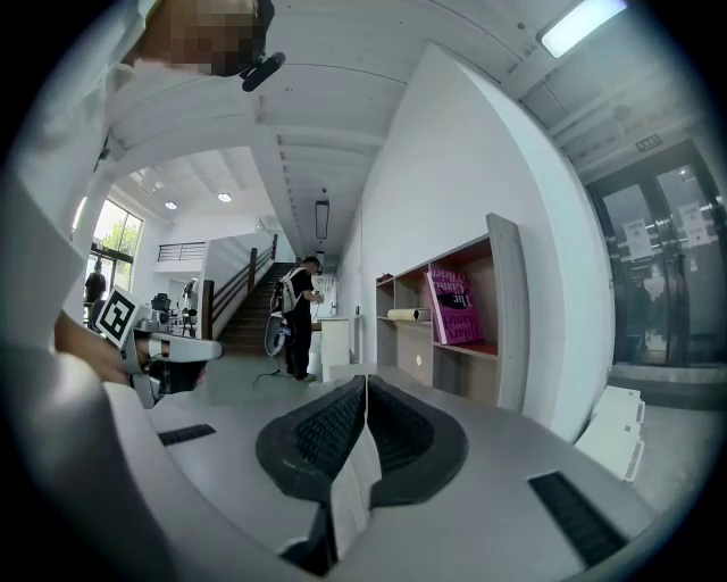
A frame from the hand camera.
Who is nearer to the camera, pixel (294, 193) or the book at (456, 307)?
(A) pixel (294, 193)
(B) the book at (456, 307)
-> (B) the book at (456, 307)
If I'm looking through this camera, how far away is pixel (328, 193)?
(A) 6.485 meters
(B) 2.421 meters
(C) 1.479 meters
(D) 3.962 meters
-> (B) 2.421 meters
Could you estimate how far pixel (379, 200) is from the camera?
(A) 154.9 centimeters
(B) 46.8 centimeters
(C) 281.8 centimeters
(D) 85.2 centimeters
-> (A) 154.9 centimeters
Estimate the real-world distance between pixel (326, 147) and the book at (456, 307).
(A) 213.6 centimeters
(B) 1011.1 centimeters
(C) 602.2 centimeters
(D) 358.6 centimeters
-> (A) 213.6 centimeters
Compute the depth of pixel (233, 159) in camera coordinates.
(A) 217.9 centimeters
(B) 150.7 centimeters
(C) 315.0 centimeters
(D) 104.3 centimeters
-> (C) 315.0 centimeters
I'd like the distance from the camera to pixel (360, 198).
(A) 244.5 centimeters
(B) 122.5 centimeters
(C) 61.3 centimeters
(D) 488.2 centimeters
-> (A) 244.5 centimeters
